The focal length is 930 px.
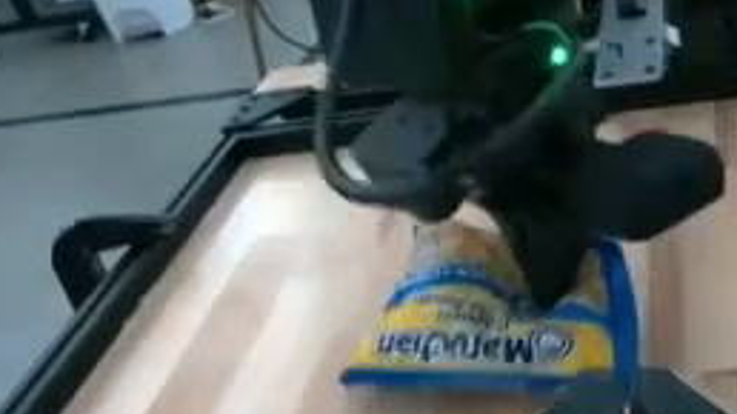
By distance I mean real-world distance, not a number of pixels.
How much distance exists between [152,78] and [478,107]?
347.6 cm

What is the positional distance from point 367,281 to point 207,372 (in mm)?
102

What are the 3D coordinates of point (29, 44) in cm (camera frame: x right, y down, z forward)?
(-148.7, -72.6, 453.6)

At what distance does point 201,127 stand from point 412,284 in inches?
109.57

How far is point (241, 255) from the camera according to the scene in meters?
0.622

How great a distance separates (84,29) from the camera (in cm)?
448.6

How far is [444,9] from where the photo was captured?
1.043 ft

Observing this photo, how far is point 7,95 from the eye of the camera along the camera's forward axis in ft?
13.043

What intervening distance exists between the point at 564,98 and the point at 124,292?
0.328 metres

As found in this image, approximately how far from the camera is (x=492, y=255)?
46.6 cm

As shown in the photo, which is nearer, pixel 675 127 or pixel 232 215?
pixel 675 127

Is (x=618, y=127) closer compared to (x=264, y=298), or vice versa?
(x=264, y=298)

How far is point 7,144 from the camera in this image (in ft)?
11.503

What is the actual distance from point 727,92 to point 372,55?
0.369 metres

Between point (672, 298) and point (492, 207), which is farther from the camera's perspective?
point (672, 298)

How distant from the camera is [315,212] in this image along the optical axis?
64.3 centimetres

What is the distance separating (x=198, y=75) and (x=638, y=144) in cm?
335.8

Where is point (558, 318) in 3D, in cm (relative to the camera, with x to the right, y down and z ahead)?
(8.9, 5.2, 42.5)

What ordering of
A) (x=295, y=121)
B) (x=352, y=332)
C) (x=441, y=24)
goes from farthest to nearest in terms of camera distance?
1. (x=295, y=121)
2. (x=352, y=332)
3. (x=441, y=24)

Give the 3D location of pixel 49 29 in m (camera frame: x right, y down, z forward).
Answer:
(-1.432, -0.810, 4.634)

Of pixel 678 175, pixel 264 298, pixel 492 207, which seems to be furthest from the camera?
pixel 264 298

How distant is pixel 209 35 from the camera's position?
3986 millimetres

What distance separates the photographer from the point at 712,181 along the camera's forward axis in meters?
0.365
